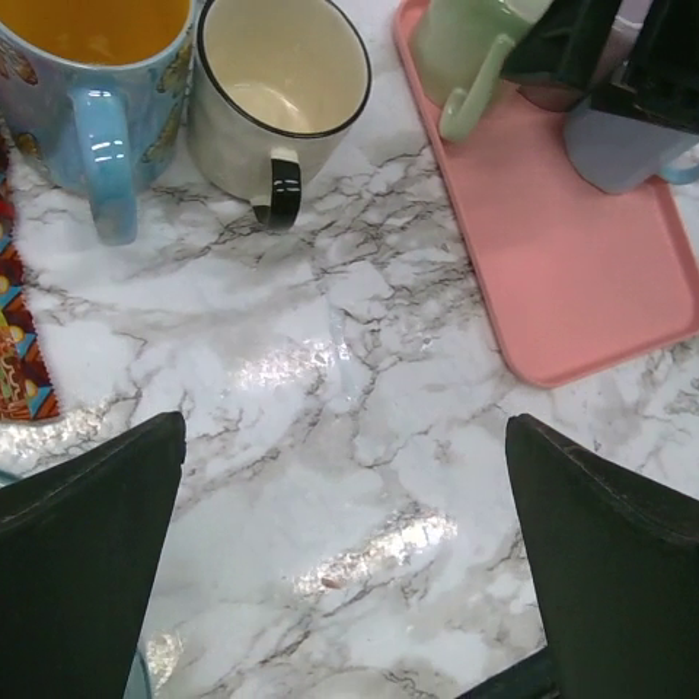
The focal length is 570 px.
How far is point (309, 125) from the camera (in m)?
0.359
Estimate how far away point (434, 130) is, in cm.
40.6
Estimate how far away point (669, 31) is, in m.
0.255
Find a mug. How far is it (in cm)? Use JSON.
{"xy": [281, 80], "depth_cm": 34.9}
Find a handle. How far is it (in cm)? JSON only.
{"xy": [99, 117], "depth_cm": 22.1}
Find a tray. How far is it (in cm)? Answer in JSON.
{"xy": [589, 275], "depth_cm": 44.5}
